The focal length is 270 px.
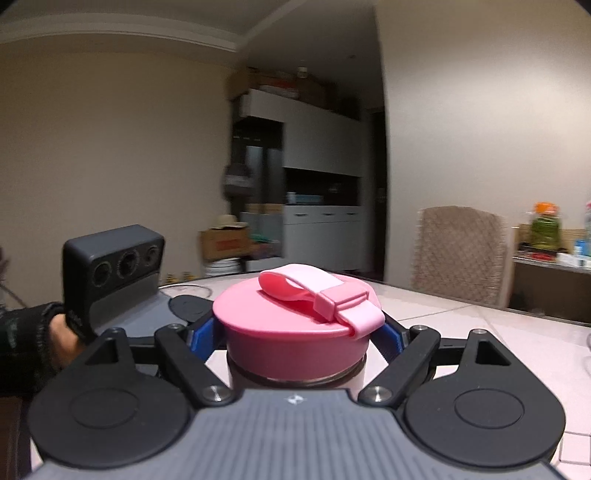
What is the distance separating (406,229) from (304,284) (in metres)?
1.419

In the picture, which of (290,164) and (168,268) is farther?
(290,164)

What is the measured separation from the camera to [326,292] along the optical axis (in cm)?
11.5

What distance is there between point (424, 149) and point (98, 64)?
2606 mm

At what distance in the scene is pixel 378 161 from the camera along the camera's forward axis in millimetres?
3115

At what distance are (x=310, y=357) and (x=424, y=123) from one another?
1481mm

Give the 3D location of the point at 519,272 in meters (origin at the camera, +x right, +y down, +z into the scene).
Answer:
(0.863, 0.091, 0.804)

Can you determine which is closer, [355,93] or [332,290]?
[332,290]

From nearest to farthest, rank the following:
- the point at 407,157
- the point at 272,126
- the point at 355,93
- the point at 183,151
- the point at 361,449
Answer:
the point at 361,449, the point at 407,157, the point at 183,151, the point at 272,126, the point at 355,93

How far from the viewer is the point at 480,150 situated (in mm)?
1025

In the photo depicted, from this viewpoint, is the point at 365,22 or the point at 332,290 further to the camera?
the point at 365,22

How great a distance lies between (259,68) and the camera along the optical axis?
90.78 inches

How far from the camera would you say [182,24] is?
1.570 m

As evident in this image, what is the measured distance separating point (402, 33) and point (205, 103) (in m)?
1.802

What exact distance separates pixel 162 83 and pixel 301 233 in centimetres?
195.7

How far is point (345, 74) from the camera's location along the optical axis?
2.407 metres

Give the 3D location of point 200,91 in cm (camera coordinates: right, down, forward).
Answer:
(-89.4, -146.3, 214.5)

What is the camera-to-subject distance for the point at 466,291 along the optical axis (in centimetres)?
101.3

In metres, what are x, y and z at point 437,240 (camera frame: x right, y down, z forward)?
(0.631, -0.039, 1.121)

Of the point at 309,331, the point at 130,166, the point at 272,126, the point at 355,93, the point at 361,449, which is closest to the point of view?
the point at 361,449

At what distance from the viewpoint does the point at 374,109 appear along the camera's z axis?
9.648ft

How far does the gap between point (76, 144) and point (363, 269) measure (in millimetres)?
3288

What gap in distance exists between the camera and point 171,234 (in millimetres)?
2218
